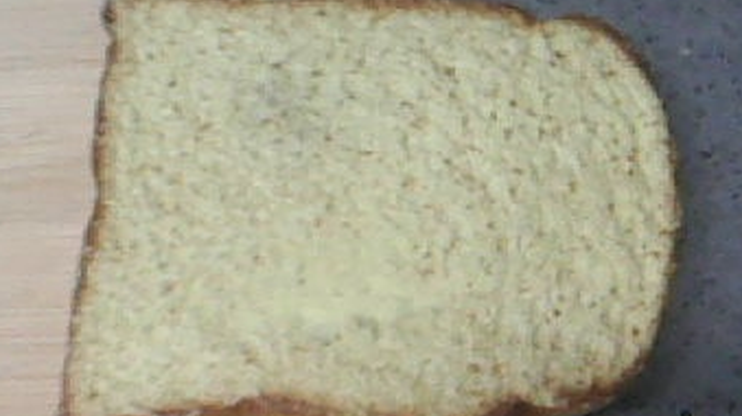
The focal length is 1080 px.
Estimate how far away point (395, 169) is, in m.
0.259
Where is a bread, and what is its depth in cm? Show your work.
Position in the image: (388, 211)
Opposite edges: (94, 219), (676, 229)
Size in pixels = √((676 - 94)² + (229 - 219)²) = 582 px
Actual size ≈ 13.8 cm
Distance from the camera = focal length · actual size / size in pixels = 1080 · 13.8 / 582 = 25.6 cm
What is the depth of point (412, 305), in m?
0.249
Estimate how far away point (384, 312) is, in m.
0.250
